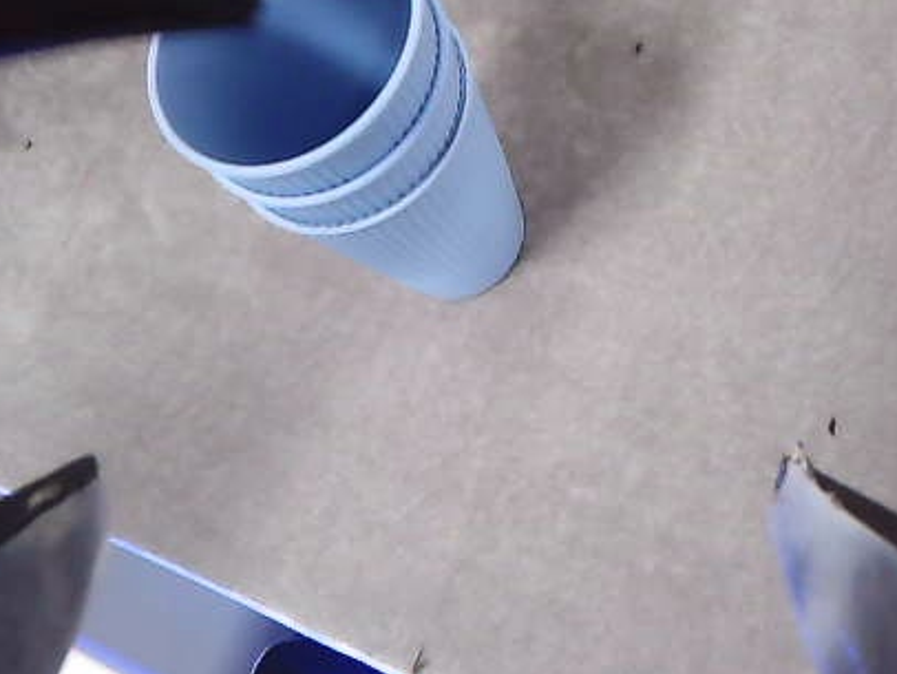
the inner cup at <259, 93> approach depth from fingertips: 19.1 centimeters
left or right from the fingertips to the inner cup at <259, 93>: left
